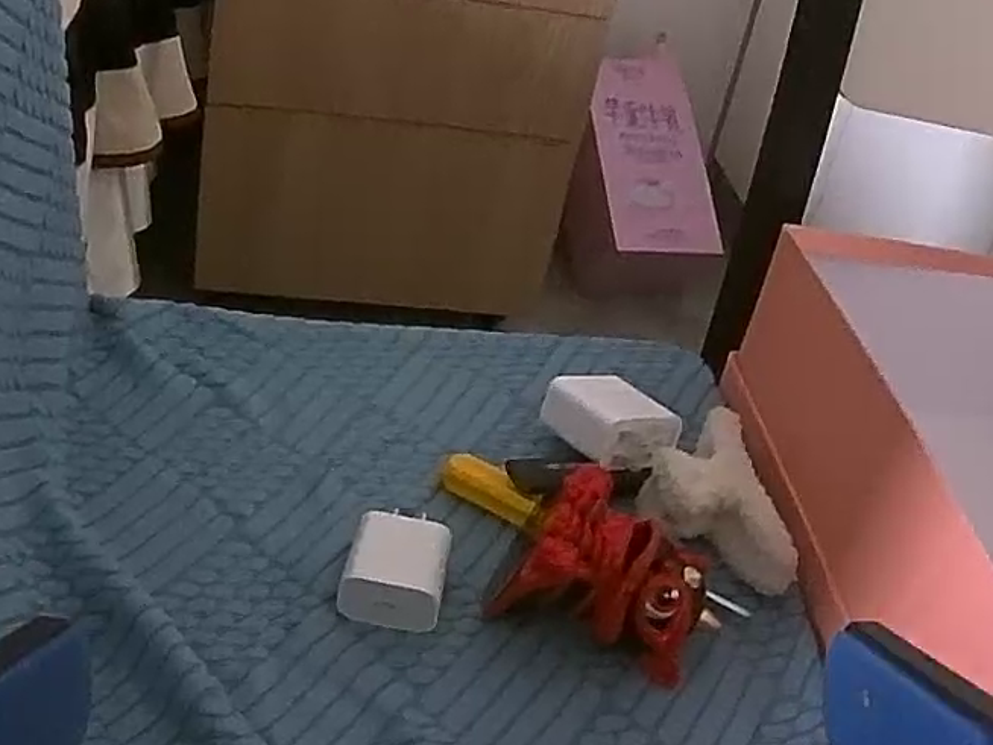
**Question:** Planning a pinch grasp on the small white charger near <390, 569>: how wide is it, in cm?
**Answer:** 4.3cm

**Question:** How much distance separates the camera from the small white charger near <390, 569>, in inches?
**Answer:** 18.8in

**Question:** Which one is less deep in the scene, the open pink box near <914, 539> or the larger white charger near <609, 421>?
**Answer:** the open pink box

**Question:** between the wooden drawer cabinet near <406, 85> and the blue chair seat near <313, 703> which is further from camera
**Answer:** the wooden drawer cabinet

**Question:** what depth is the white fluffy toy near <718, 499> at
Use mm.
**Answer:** 533mm

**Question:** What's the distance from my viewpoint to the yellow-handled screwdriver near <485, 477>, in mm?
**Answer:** 549mm

